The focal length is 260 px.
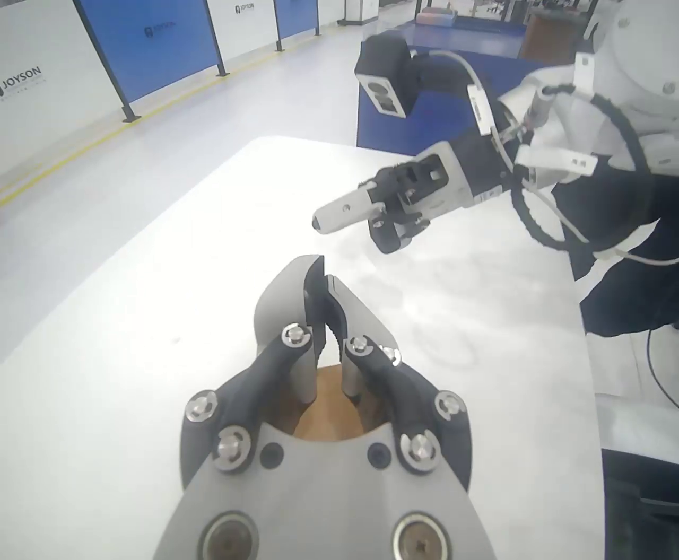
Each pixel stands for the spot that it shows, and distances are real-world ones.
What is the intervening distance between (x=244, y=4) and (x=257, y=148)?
13.769 ft

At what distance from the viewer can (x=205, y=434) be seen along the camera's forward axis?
0.213 ft

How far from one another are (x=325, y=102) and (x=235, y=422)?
3.065 m

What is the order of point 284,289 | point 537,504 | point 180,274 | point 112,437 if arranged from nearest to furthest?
point 284,289
point 537,504
point 112,437
point 180,274

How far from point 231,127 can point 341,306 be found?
9.018ft

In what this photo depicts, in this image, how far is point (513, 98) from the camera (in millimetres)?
154

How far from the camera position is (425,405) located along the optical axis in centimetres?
7.0

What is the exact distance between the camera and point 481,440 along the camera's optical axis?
207mm

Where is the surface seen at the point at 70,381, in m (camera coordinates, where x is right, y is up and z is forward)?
(-0.274, -0.107, 0.248)

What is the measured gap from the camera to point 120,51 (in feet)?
6.604

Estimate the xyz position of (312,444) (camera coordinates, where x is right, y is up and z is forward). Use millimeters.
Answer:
(-4, -40, 60)

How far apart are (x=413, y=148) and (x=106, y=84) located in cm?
296.6

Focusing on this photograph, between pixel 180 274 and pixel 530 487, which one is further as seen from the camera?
pixel 180 274

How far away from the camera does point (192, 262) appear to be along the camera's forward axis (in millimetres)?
343

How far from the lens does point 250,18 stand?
10.391 feet

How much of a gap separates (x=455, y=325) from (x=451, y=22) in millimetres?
1060

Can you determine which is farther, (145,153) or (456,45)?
(145,153)

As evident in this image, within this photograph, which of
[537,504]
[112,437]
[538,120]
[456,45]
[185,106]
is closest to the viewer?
[538,120]

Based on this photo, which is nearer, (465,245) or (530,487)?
(530,487)

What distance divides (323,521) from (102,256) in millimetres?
1799

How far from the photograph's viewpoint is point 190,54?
2.605 m

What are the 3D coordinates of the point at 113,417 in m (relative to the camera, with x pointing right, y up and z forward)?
(-0.206, -0.131, 0.228)

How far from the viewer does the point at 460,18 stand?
2.651 feet
